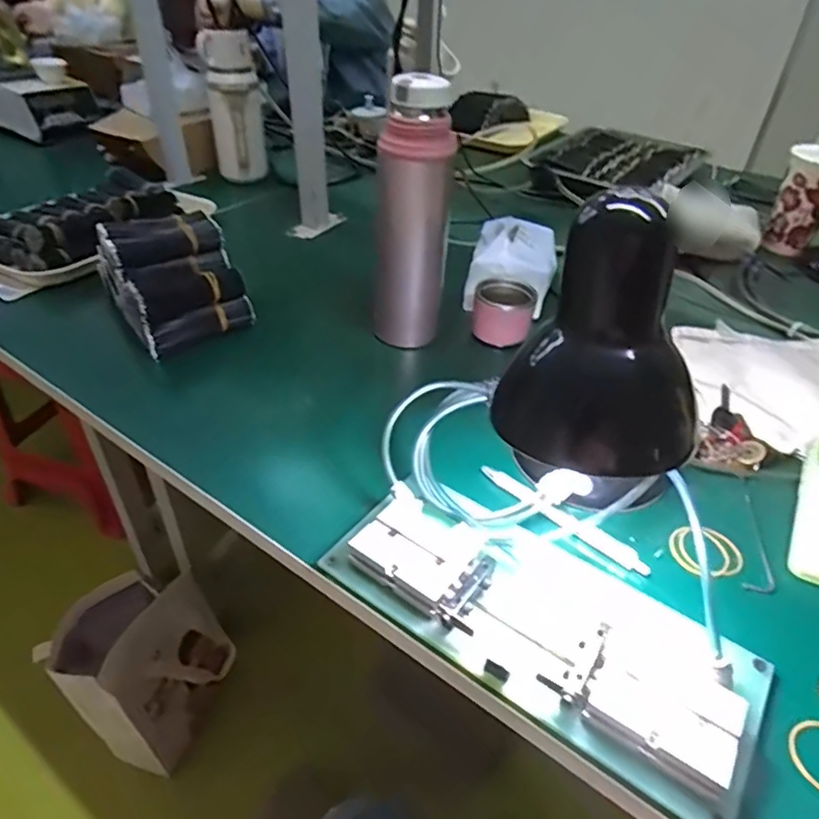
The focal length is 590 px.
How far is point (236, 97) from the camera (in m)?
0.947
